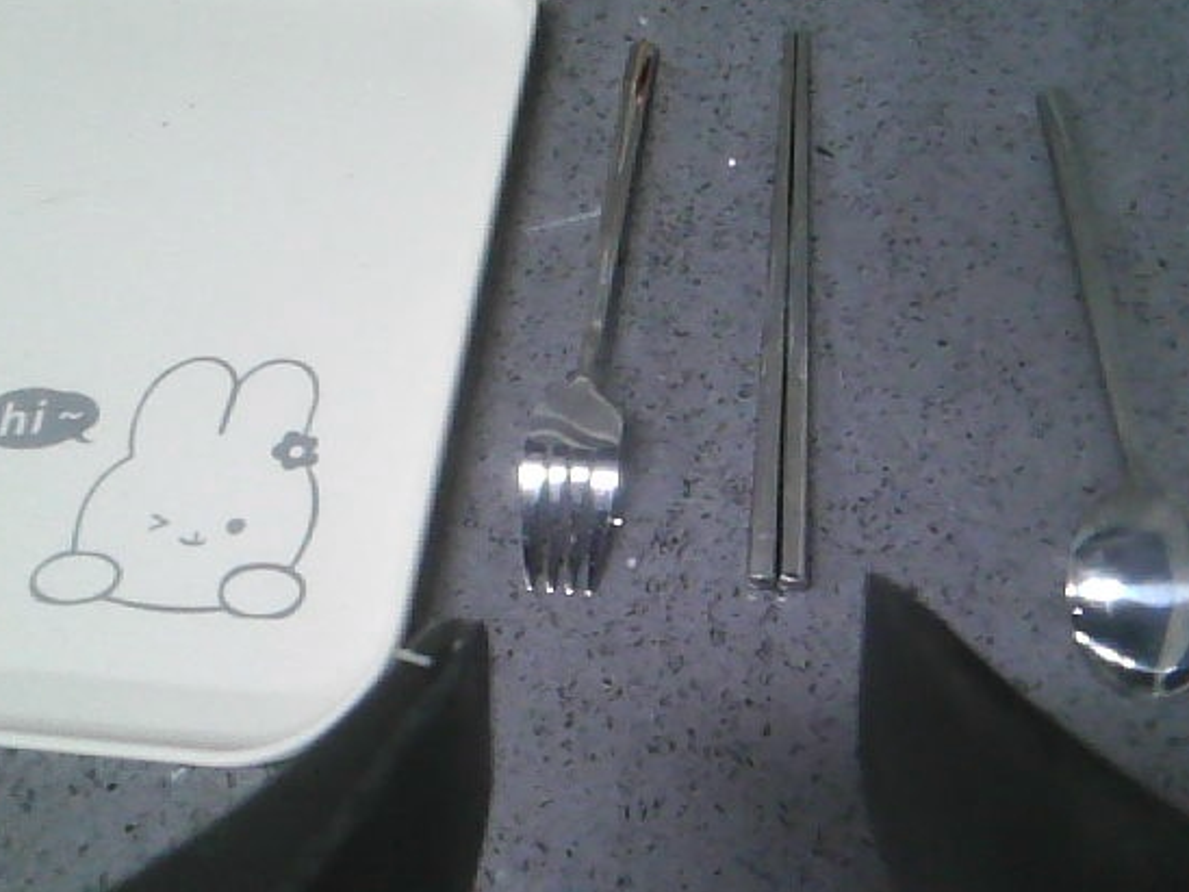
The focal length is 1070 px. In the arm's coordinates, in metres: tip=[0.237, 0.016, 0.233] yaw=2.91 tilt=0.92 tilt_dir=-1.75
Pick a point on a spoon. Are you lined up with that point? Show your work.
Spoon: at (1151, 587)
Where the gripper would land, going straight down: (728, 870)
Error right in the image ≈ 0.099 m
Error up in the image ≈ 0.058 m
Image right, in the arm's axes = (cos(yaw), sin(yaw)) = (cos(2.91), sin(2.91)) = (-0.973, 0.230)
Image up, in the arm's axes = (-sin(yaw), cos(yaw)) = (-0.230, -0.973)
Move = error right × image right + error up × image up = 0.099 × (-0.973, 0.230) + 0.058 × (-0.230, -0.973) = (-0.110, -0.034) m
New position = tip + move = (0.237, 0.016) + (-0.110, -0.034) = (0.127, -0.018) m
Length of the move = √((-0.110)² + (-0.034)²) = 0.115 m
Lined up (within 0.02 m)? 0.115 ≥ 0.02, so no
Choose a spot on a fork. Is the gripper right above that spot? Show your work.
Fork: at (589, 367)
Where the gripper would land, going straight down: (728, 870)
Error right in the image ≈ -0.031 m
Error up in the image ≈ 0.121 m
Image right, in the arm's axes = (cos(yaw), sin(yaw)) = (cos(2.91), sin(2.91)) = (-0.973, 0.230)
Image up, in the arm's axes = (-sin(yaw), cos(yaw)) = (-0.230, -0.973)
Move = error right × image right + error up × image up = -0.031 × (-0.973, 0.230) + 0.121 × (-0.230, -0.973) = (0.002, -0.125) m
New position = tip + move = (0.237, 0.016) + (0.002, -0.125) = (0.239, -0.109) m
Length of the move = √(0.002² + (-0.125)²) = 0.125 m
Lined up (within 0.02 m)? 0.125 ≥ 0.02, so no
